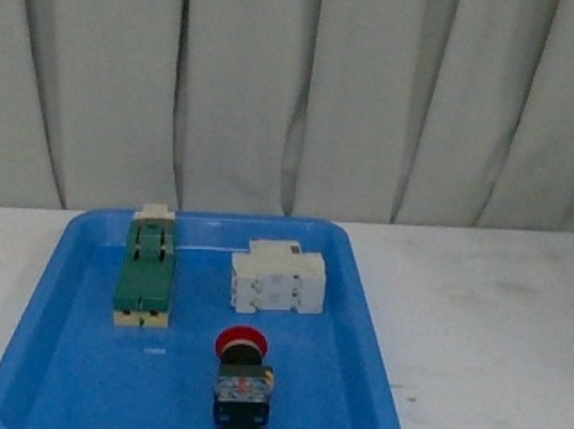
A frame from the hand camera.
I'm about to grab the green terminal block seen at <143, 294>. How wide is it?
approx. 0.043 m
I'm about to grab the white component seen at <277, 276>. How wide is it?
approx. 0.077 m
